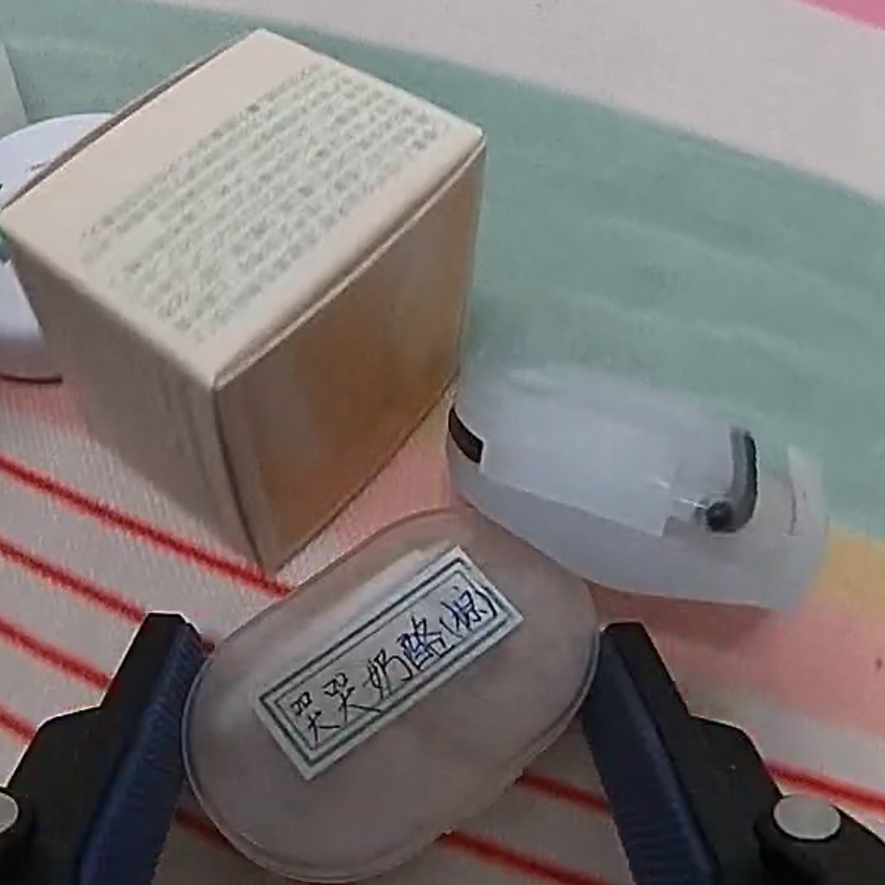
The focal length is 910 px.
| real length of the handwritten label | 3 cm |
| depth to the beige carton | 10 cm |
